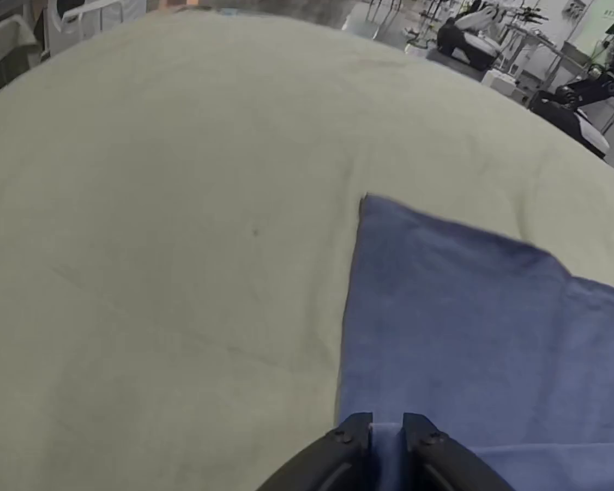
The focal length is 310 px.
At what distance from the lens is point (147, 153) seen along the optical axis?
0.755 feet

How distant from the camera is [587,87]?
1449 millimetres

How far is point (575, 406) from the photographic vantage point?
12.7 centimetres

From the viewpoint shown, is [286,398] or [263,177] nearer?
[286,398]

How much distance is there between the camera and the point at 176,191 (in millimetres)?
206

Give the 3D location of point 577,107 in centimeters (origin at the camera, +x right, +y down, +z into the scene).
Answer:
(192.3, -116.6, 157.4)

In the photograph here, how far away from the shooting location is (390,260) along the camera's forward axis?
0.189 meters

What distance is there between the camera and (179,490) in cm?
9.5

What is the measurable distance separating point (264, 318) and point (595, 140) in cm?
263.8

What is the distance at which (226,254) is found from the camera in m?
0.177

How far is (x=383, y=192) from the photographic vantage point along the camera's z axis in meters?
0.236

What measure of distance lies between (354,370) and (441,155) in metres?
0.254

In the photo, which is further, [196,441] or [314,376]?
[314,376]

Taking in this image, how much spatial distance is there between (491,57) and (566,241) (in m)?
3.666

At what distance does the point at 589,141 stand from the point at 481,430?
254.7cm

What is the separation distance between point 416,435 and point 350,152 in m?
0.236

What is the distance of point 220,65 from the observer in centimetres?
37.4

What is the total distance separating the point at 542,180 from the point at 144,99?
1.629 ft

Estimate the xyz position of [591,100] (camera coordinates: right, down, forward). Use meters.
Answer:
(2.002, -1.221, 1.477)

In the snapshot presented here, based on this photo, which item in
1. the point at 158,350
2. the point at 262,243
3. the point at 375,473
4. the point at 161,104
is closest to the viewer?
the point at 375,473

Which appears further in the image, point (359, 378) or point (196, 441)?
point (359, 378)

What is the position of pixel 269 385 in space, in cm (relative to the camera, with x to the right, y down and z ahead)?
(-1.9, 6.2, 13.1)

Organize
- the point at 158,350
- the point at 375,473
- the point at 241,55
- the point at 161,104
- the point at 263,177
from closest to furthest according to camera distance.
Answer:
the point at 375,473, the point at 158,350, the point at 263,177, the point at 161,104, the point at 241,55
